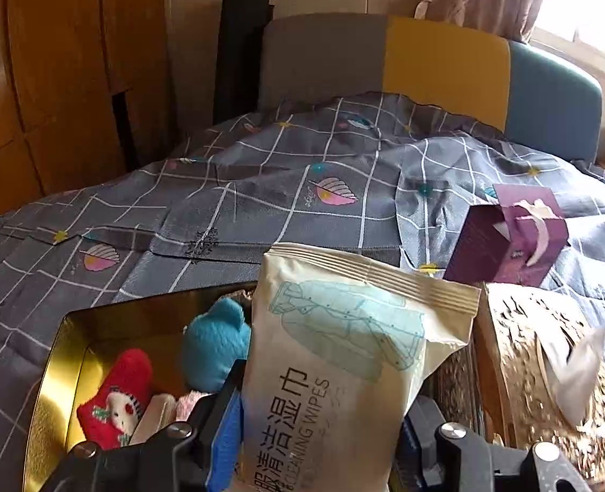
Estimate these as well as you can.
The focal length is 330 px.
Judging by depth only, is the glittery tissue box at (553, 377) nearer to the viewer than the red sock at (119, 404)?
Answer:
yes
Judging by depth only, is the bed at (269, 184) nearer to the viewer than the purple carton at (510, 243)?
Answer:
no
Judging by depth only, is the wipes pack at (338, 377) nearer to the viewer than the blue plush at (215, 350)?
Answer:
yes
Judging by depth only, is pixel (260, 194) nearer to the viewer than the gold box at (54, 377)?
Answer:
no
